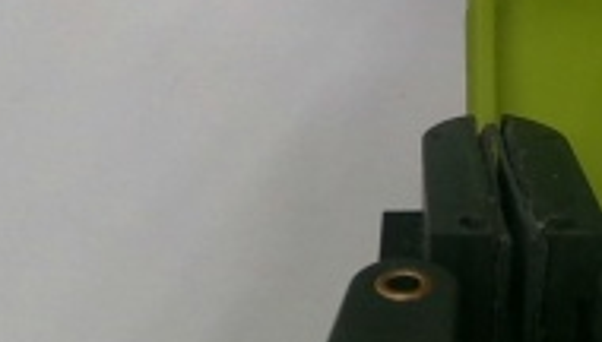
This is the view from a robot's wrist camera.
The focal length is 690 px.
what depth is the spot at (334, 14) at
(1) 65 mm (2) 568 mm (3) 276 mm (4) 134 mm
3
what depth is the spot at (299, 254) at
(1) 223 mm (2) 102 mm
1
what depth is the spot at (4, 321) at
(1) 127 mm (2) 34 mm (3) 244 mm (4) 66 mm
3
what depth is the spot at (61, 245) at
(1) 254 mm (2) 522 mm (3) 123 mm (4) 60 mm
1
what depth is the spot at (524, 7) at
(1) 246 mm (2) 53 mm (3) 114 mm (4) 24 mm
3
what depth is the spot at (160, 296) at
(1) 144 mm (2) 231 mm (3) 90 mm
2
